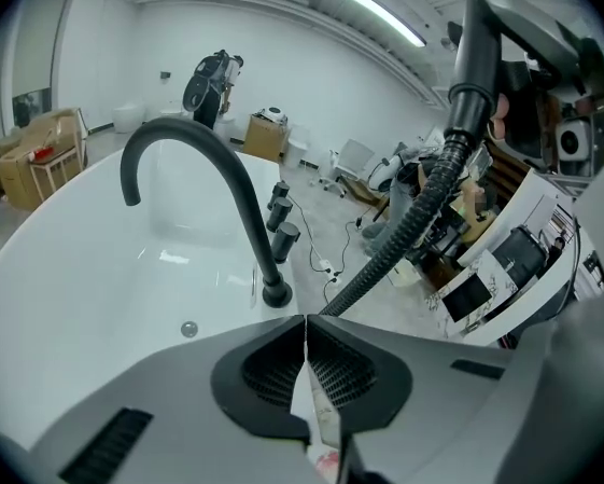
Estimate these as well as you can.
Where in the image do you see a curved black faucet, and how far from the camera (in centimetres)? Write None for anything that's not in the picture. (228,171), 15 cm
